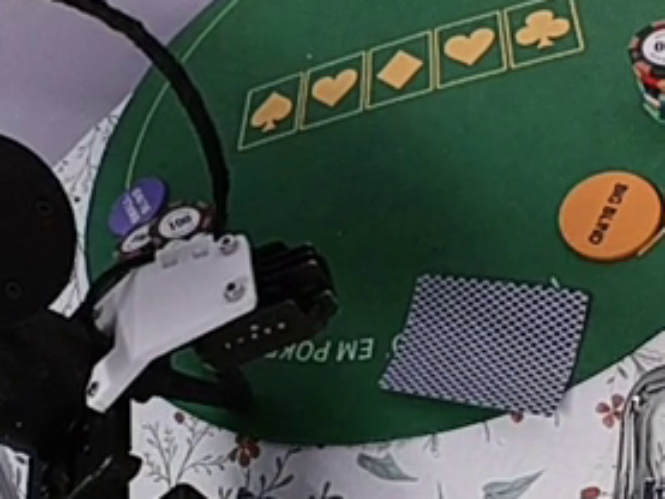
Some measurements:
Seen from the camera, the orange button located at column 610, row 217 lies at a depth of 362 mm.
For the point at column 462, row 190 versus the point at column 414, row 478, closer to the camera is the point at column 414, row 478.
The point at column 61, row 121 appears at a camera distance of 688 mm.
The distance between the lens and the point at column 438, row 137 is 447 mm.
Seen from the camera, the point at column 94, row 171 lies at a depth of 600 mm.
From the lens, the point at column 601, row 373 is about 328 mm away.
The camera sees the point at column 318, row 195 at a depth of 465 mm.
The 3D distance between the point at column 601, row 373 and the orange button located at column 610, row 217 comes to 76 mm.
